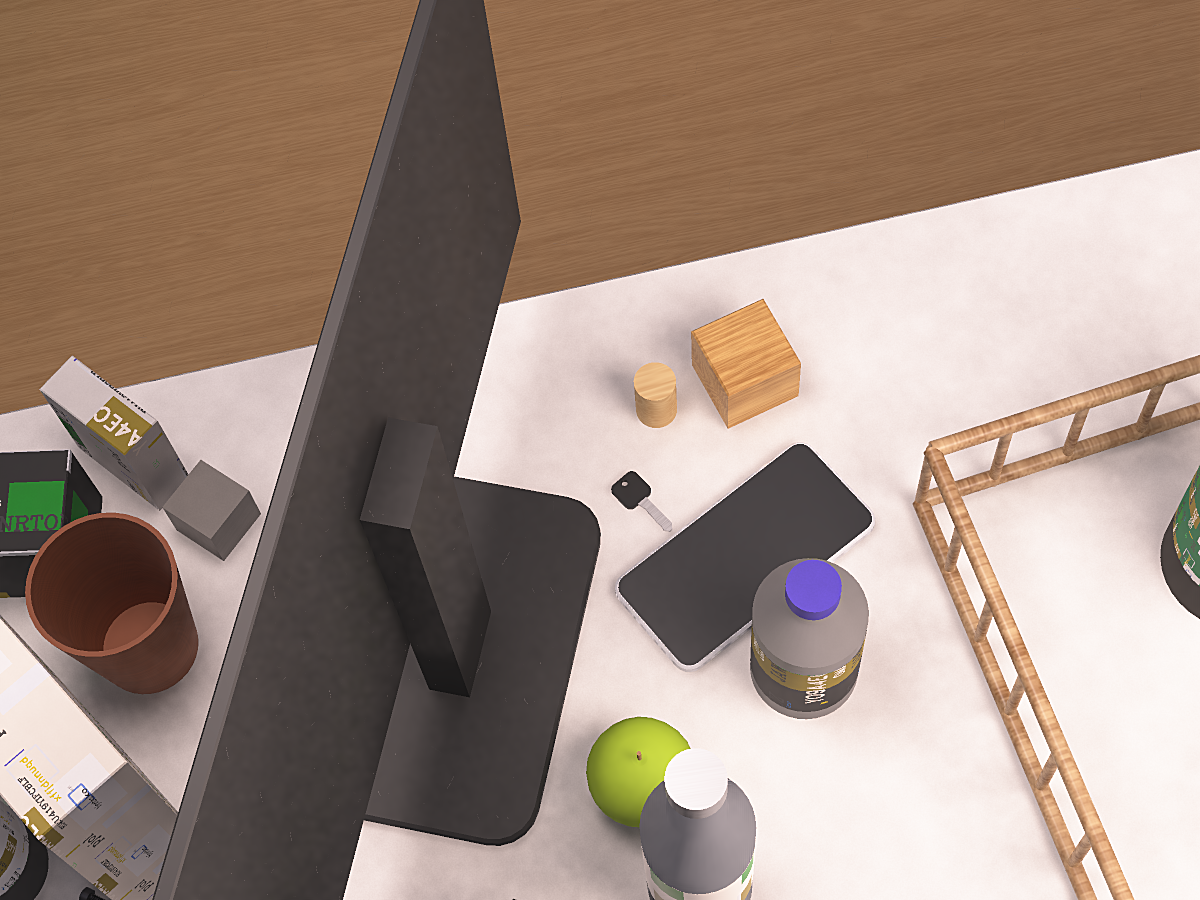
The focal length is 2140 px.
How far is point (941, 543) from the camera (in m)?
1.291
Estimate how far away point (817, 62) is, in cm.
250.8
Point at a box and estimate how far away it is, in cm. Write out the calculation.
Pixel: (115, 432)
Endpoints: (49, 380), (180, 483)
Apparent size = √((180 − 49)² + (483 − 380)²) = 167 px
Physical size ≈ 10.5 cm
Depth = focal length × physical size / apparent size = 2140 × 10.5 / 167 = 134.6 cm
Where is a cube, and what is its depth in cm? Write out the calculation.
Pixel: (212, 510)
Endpoints: (181, 485), (243, 534)
Apparent size = √((243 − 181)² + (534 − 485)²) = 79 px
Physical size ≈ 4.9 cm
Depth = focal length × physical size / apparent size = 2140 × 4.9 / 79 = 132.7 cm
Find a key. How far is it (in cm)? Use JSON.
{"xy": [639, 497], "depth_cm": 132.3}
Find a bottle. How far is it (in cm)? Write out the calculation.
Pixel: (807, 637)
Endpoints: (751, 635), (864, 641)
Apparent size = √((864 − 751)² + (641 − 635)²) = 113 px
Physical size ≈ 6.2 cm
Depth = focal length × physical size / apparent size = 2140 × 6.2 / 113 = 117.4 cm
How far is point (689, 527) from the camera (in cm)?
130.8
